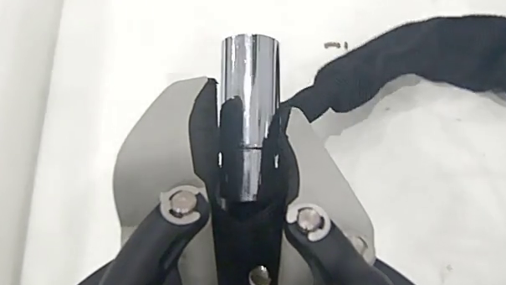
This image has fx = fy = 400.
(1) Give me a length estimate for the silver cylinder.
Options: 53 millimetres | 107 millimetres
Solution: 53 millimetres
(2) Tell me how wide the silver cylinder is. [millimeters]
Solution: 16 millimetres
